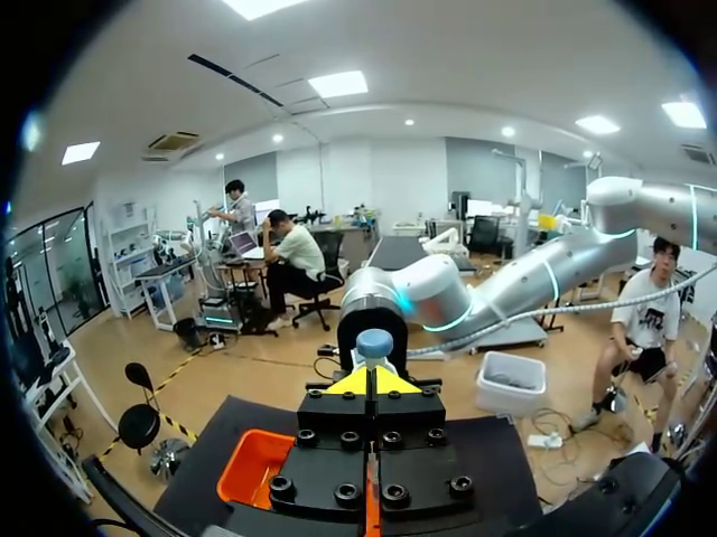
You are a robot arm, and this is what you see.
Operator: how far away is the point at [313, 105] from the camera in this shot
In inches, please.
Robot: I'd say 102.2 inches.
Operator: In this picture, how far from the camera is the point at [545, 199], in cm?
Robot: I'd say 420.3 centimeters.
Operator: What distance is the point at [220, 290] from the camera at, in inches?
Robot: That's 89.7 inches.
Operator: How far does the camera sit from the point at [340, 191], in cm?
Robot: The depth is 454.3 centimeters.
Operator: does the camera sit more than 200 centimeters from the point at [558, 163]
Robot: yes
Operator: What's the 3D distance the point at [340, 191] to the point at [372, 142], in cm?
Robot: That's roughly 125.7 centimeters.
